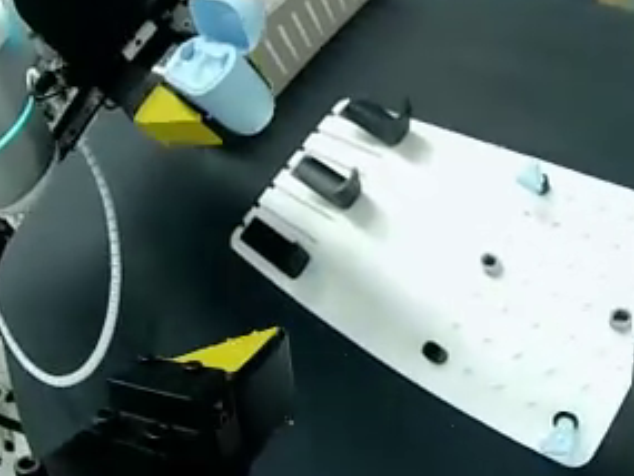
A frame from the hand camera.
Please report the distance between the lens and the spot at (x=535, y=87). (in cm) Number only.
30.9
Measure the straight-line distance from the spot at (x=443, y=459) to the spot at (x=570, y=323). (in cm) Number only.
10.1
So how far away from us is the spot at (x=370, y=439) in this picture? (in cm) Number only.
25.6
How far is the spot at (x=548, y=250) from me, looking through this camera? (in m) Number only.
0.241
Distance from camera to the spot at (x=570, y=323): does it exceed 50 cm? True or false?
False.
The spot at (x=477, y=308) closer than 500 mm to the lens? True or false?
True.
